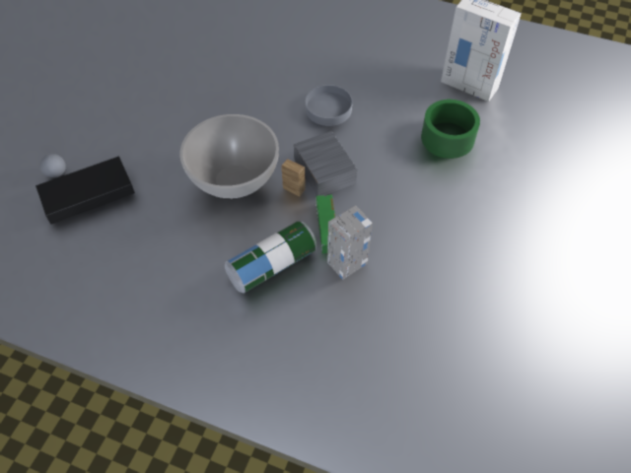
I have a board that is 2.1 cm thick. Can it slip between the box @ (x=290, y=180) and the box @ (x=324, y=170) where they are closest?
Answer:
nope
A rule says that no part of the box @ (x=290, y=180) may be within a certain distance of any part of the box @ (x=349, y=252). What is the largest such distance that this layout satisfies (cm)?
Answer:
12.8 cm
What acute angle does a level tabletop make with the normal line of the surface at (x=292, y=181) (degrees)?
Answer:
0°
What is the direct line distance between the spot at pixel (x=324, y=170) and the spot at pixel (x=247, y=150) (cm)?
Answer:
14.0 cm
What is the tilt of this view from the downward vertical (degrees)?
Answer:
34°
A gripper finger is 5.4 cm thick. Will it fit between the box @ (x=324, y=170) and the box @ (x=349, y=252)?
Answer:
yep
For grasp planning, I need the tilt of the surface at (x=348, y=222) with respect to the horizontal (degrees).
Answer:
0°
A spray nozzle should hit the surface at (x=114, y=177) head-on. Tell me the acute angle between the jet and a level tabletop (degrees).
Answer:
90°
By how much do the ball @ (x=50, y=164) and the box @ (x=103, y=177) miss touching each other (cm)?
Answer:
1.2 cm
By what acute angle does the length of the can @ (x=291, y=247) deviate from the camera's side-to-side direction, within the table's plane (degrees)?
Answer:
35°
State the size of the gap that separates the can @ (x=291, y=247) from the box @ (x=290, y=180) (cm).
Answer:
7.4 cm
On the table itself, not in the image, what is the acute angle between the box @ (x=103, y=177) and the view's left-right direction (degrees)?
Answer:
27°
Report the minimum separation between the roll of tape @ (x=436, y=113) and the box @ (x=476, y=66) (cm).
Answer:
7.4 cm
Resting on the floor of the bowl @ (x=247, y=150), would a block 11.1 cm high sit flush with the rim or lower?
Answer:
nope
